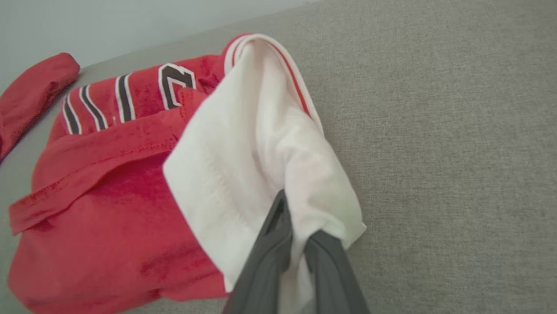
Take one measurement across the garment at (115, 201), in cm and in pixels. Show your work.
Actual span ≈ 14.7 cm
Edge pixels: (114, 77), (117, 311)
Span in the image = sqrt((117 - 114)^2 + (311 - 77)^2) = 234 px
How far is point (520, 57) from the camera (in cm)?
17.4
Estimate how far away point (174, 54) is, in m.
0.33
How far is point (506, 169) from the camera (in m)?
0.14
